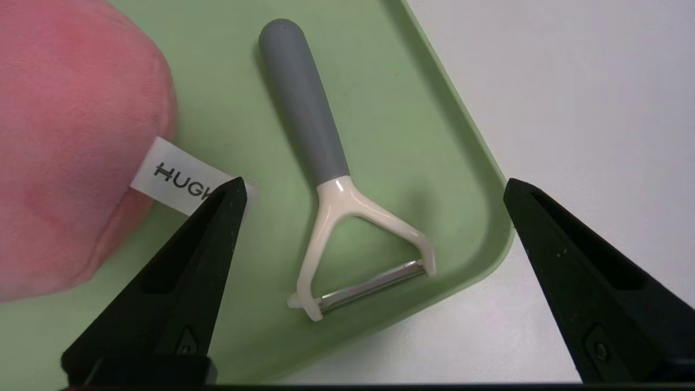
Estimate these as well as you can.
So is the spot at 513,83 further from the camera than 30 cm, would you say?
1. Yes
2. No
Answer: 2. No
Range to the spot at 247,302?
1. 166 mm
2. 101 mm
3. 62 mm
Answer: 1. 166 mm
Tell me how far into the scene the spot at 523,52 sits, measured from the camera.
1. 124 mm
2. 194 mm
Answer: 2. 194 mm
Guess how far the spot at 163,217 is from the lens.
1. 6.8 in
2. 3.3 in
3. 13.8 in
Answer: 1. 6.8 in
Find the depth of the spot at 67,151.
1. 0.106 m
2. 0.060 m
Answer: 1. 0.106 m
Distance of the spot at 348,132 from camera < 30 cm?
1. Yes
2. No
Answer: 1. Yes
